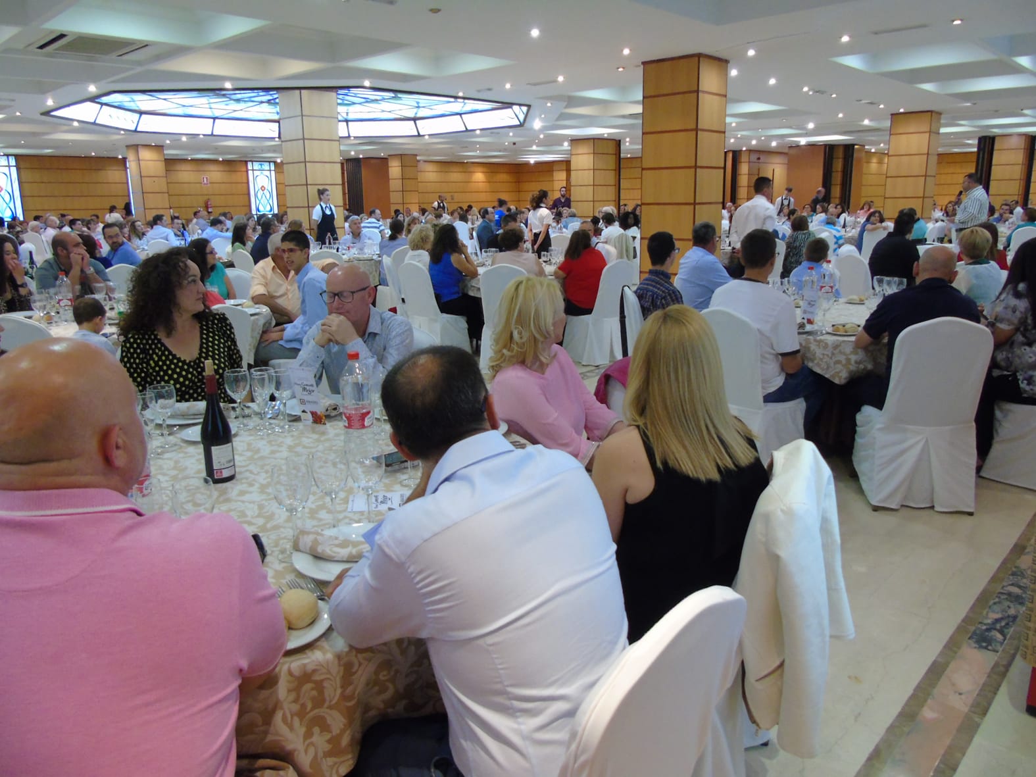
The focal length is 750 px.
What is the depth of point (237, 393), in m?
2.538
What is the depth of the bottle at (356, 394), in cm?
217.7
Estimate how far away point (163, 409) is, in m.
2.305
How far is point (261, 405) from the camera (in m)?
2.516
